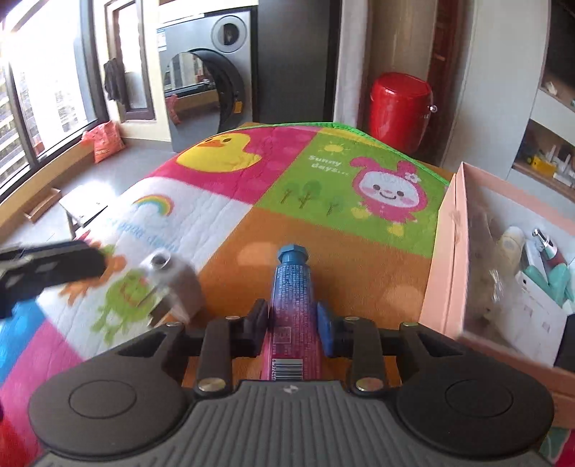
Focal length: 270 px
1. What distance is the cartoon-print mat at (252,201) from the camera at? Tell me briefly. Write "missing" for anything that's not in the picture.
That's 10.4 in.
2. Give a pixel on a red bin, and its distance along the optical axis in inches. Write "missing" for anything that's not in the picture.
(399,108), 34.2 in
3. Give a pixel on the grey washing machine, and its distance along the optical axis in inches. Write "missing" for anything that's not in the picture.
(205,79), 40.8 in
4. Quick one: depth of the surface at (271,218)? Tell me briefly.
About 9.7 in.
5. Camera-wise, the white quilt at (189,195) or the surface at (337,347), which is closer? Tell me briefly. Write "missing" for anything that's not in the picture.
missing
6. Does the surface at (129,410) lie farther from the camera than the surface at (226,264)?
No.
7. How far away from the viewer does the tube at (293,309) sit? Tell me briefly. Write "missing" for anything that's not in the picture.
Approximately 5.2 in.
